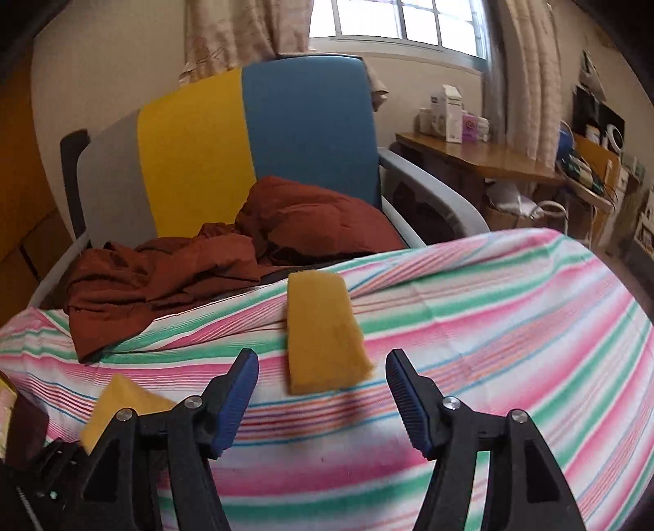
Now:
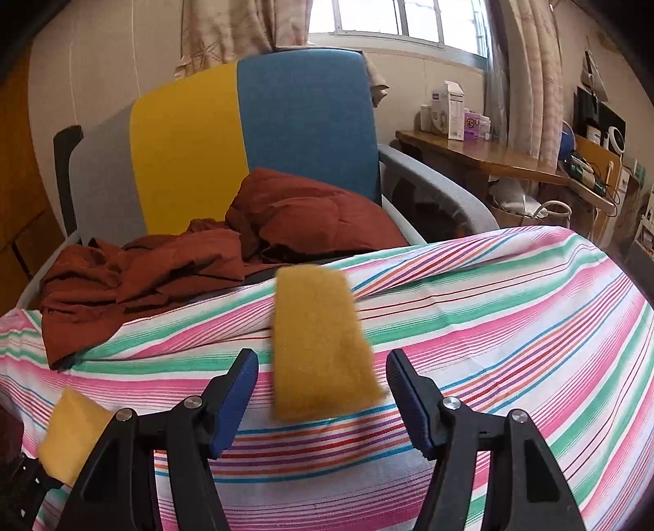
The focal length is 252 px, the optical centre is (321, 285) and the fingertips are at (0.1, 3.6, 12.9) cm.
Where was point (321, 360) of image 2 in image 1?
[326, 350]
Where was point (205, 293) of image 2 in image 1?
[227, 291]
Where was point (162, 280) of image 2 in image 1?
[188, 281]
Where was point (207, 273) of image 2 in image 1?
[227, 275]
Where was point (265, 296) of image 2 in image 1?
[279, 294]
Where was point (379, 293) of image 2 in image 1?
[375, 291]
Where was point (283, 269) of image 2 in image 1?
[294, 273]
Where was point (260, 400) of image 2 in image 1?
[276, 378]
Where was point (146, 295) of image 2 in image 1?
[173, 294]
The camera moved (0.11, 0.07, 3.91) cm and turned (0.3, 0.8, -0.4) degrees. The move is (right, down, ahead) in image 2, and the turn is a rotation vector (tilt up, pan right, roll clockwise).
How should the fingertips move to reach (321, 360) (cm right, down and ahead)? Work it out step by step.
In image 1: (326, 350)
Lens distortion: small
Corrected for the turn = (326, 350) rotated by (-0.3, -0.8, 0.4) degrees = (322, 351)
Parallax in y = 351 − 360 = -9 px, too small to triangulate
Estimated depth ≈ 11.1 cm
Right of the camera = (x − centre x) × depth ÷ focal length = (321 − 321) × 11.1 ÷ 252 = 0.0 cm
Down from the camera = (y − centre y) × depth ÷ focal length = (360 − 285) × 11.1 ÷ 252 = 3.3 cm
Offset = (right, down, depth) − fingertips = (0.0, 3.3, 11.1) − (0.1, 3.6, 12.9) = (-0.1, -0.3, -1.8) cm
Between the fingers? yes
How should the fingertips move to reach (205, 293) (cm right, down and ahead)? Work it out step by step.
In image 1: (227, 291)
Lens distortion: too large to triangulate
Estimated depth ≈ 20.4 cm
Right of the camera ≈ -10.1 cm
Down from the camera ≈ 0.6 cm
Offset = (right, down, depth) − fingertips = (-10.1, 0.6, 20.4) − (0.1, 3.6, 12.9) = (-10.2, -3.0, 7.5) cm
Between the fingers? no
